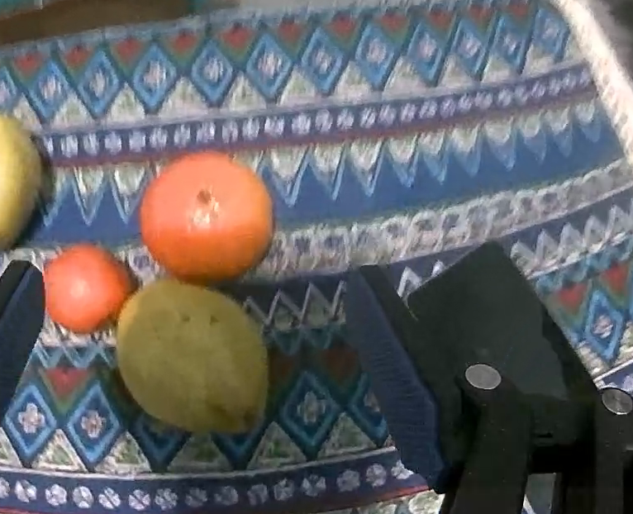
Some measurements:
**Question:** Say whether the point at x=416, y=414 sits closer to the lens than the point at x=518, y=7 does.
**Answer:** yep

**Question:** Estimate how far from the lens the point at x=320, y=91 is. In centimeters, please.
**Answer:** The depth is 30.7 cm.

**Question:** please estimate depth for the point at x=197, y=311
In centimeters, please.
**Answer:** 21.2 cm, roughly.

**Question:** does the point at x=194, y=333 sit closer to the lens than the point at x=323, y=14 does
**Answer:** yep

